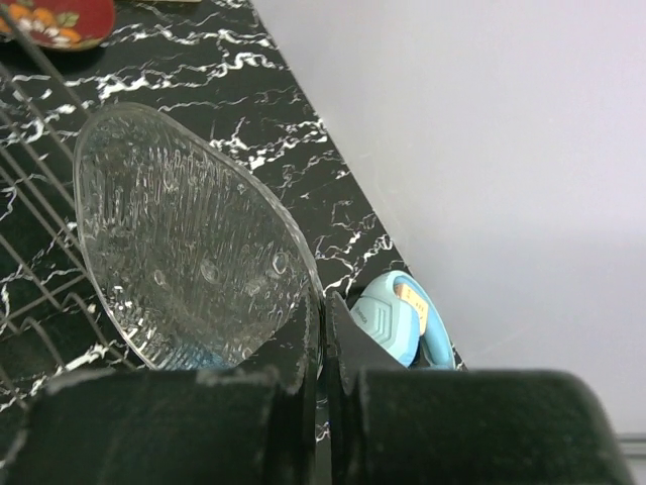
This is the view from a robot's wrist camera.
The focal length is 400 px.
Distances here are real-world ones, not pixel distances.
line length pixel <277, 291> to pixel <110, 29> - 42.0 cm.
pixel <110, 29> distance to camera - 42.0 cm.
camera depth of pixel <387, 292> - 50.1 cm.
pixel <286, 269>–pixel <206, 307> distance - 5.4 cm.
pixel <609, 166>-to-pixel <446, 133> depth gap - 9.4 cm.
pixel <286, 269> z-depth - 15.3 cm.
